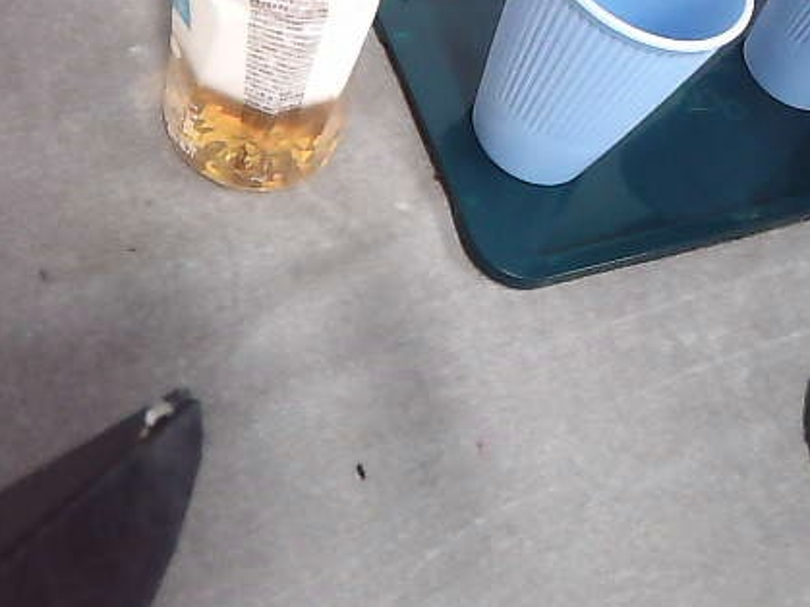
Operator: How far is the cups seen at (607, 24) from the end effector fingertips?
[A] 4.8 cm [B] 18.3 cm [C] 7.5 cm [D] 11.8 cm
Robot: B
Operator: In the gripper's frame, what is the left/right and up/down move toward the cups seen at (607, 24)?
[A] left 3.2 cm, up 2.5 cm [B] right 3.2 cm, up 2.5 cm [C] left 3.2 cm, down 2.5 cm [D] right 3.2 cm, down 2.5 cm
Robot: B
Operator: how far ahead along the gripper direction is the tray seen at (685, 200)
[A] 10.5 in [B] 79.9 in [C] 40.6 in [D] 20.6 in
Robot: A
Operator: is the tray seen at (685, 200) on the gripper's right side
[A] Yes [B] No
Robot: A
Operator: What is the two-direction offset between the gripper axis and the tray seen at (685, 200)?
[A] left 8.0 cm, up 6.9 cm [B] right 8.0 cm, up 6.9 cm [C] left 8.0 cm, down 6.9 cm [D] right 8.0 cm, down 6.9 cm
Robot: D
